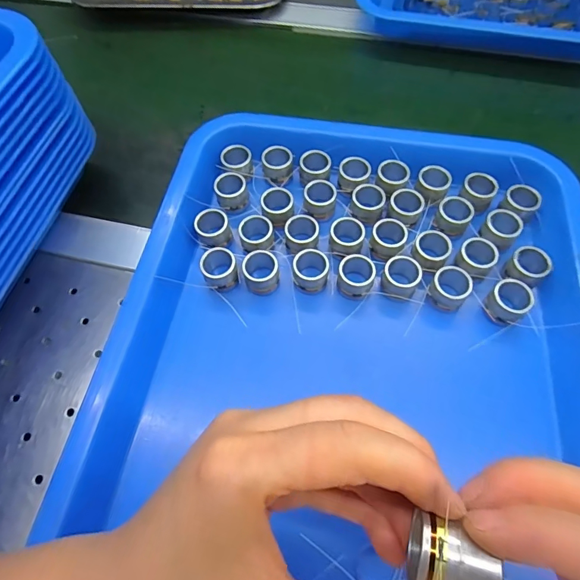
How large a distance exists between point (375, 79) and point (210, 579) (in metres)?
0.438

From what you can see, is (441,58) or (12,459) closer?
(12,459)

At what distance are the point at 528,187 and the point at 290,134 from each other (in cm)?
18.8

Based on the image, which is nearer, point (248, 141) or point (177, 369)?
point (177, 369)

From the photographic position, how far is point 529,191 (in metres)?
0.313

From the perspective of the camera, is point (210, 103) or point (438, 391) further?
point (210, 103)

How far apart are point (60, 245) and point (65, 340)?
0.275 feet

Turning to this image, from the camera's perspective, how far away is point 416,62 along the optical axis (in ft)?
1.415

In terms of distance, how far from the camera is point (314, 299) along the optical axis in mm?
313

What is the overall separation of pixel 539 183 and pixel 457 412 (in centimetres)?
18.0

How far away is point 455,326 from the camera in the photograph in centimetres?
30.2

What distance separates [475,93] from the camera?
1.325 ft

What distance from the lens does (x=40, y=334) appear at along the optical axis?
0.994 ft

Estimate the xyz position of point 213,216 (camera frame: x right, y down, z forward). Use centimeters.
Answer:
(-5.7, -5.6, 31.4)

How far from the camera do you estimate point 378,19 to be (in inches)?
17.03

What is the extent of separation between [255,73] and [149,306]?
0.973 ft

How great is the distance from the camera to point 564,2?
0.454 metres

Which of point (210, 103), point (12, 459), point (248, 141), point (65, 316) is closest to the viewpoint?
point (12, 459)

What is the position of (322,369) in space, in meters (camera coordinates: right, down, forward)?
(0.023, 0.056, 0.312)

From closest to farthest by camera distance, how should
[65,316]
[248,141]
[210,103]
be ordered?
[65,316]
[248,141]
[210,103]

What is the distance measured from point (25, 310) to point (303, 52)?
1.220ft

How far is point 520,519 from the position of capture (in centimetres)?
12.3

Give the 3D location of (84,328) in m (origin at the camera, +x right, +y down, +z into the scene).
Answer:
(-0.146, 0.026, 0.303)
